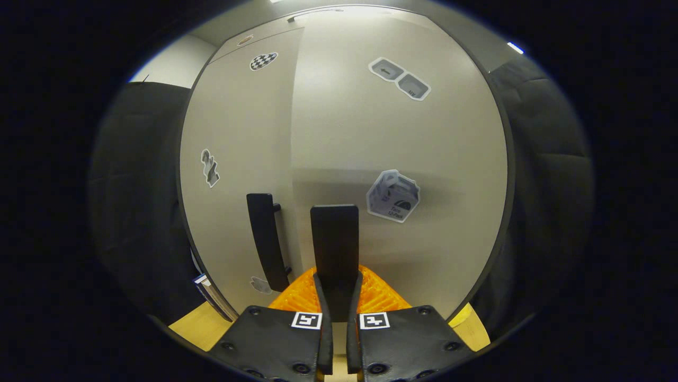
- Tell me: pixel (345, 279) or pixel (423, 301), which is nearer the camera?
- pixel (345, 279)
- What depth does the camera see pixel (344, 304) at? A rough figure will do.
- 11 centimeters
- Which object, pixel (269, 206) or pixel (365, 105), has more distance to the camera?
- pixel (269, 206)
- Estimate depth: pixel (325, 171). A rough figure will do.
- 14 centimeters
